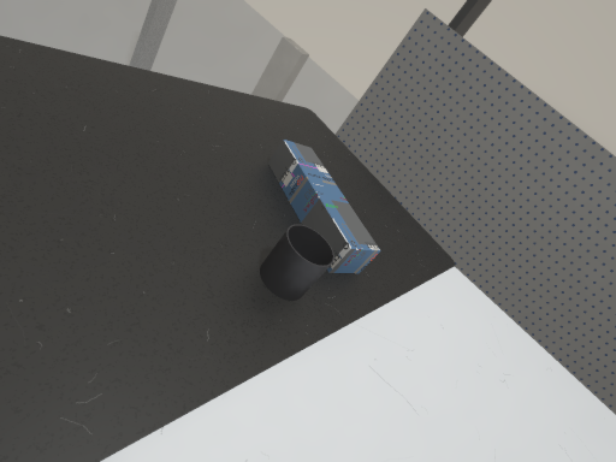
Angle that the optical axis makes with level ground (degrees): 30°
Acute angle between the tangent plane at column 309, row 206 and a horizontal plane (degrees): 90°
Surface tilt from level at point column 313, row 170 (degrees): 0°
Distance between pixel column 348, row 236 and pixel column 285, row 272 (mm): 86 mm
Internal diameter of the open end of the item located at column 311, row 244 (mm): 39 mm
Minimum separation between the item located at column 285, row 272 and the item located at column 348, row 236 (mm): 35 mm
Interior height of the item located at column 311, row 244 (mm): 36 mm
